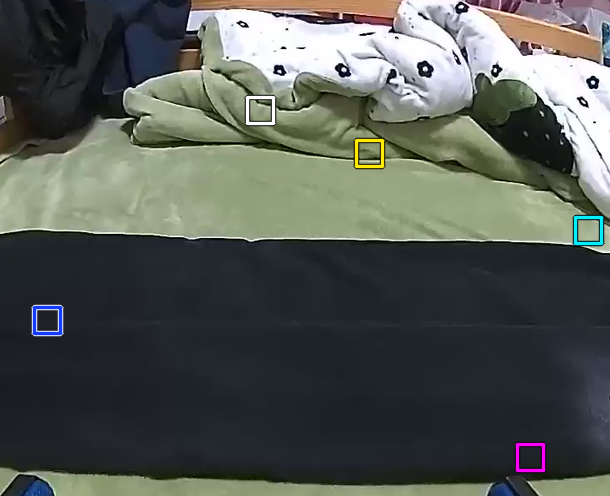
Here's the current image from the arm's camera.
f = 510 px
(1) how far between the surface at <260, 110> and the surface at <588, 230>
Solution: 55.3 cm
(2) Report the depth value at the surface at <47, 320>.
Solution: 43.2 cm
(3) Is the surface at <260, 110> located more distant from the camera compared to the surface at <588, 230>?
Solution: Yes
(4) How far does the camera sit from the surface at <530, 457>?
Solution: 34.4 cm
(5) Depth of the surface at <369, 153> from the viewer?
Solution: 83.2 cm
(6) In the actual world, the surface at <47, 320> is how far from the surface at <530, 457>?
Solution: 43.6 cm
